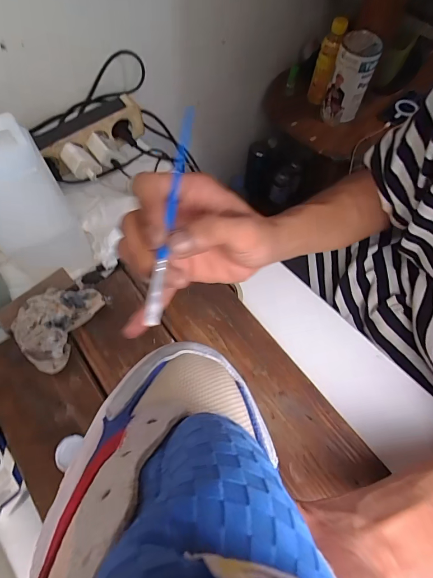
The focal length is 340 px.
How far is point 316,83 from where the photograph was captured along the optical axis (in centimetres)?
85.4

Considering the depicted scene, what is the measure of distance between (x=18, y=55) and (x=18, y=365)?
476 millimetres

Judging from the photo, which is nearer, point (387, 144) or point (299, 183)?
point (387, 144)

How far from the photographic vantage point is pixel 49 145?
1.652 feet

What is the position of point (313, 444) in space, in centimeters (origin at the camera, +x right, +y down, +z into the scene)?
(9.6, 15.4, 33.8)

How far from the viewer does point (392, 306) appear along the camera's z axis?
449mm

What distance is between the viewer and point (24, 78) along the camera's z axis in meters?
0.572

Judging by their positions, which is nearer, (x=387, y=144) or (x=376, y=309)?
(x=387, y=144)

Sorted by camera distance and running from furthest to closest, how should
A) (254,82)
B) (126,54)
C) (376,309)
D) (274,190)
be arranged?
(274,190), (254,82), (126,54), (376,309)

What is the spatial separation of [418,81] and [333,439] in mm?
984

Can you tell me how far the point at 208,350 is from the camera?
20.9 cm

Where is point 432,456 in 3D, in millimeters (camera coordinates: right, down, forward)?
(234, 181, 372)

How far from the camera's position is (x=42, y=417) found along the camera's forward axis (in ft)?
1.153

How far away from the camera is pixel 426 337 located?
0.396 metres

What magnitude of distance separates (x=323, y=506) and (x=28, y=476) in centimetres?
28.1

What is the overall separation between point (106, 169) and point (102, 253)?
16.9 cm

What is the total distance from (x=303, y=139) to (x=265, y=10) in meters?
0.310

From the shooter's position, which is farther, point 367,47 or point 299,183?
point 299,183

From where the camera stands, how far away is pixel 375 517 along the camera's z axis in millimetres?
200

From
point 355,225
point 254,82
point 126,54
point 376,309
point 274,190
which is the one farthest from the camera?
point 274,190

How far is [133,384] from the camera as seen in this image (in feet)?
0.580

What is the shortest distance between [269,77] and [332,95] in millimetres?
265

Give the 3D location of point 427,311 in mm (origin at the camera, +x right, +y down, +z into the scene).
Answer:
(245, 27, 399)
